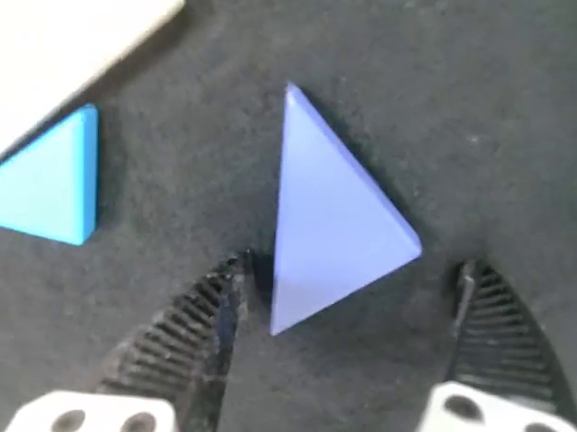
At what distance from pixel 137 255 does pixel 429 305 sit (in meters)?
0.082

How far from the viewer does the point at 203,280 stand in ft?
0.349

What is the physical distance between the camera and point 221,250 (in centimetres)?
11.6

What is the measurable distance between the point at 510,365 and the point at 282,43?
7.8cm

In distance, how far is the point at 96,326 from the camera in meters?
0.131

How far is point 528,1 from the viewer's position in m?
0.085

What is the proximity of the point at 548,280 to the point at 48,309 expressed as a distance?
5.57 inches

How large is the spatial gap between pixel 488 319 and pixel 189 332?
0.211 feet

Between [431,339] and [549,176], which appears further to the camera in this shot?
[431,339]

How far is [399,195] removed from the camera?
0.106m

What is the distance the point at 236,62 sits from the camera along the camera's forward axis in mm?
92

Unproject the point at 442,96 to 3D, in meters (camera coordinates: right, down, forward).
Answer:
(0.033, -0.026, 0.094)

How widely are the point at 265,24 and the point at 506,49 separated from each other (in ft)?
0.163

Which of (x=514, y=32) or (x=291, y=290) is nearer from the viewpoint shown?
(x=514, y=32)

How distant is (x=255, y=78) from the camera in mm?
94

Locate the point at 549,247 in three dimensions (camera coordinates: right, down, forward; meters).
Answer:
(0.066, 0.008, 0.111)

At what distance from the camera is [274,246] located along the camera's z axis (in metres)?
0.114

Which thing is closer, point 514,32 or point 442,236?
point 514,32

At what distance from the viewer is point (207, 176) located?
4.15 inches

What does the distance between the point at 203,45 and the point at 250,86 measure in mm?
13

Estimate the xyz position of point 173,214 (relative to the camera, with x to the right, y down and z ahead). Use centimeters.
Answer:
(-3.0, 0.0, 11.1)
